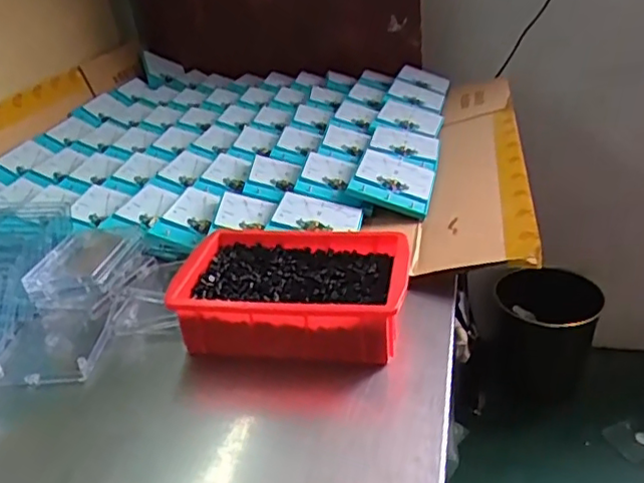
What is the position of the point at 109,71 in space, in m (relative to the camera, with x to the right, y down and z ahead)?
(-0.381, -0.305, 1.121)

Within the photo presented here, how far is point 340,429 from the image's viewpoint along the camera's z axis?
47.8 centimetres

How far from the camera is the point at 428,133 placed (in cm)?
93.2

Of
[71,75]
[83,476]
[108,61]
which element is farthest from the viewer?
[108,61]

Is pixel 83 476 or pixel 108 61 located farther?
pixel 108 61

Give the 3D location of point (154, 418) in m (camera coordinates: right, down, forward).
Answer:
(-0.132, 0.140, 0.492)

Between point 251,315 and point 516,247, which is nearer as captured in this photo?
point 251,315

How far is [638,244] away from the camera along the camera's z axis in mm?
1332

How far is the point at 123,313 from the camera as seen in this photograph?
593mm

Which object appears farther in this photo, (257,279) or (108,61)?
(108,61)

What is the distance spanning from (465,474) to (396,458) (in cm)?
92.7

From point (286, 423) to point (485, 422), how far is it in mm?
982

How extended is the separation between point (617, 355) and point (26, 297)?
150.3 centimetres

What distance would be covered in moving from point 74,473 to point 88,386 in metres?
0.108

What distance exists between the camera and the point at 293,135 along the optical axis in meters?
0.917

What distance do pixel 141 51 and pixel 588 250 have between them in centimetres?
98.5

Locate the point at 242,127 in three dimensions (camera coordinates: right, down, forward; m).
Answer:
(-0.123, -0.175, 0.962)

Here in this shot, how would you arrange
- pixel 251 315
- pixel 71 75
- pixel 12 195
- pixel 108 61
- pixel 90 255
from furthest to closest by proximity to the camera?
1. pixel 108 61
2. pixel 71 75
3. pixel 12 195
4. pixel 90 255
5. pixel 251 315

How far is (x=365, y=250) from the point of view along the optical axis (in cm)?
60.0

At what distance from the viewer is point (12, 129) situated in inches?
34.83

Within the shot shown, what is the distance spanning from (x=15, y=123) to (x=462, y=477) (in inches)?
41.03

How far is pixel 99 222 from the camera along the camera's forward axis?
72.0cm

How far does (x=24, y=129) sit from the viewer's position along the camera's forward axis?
90.1cm
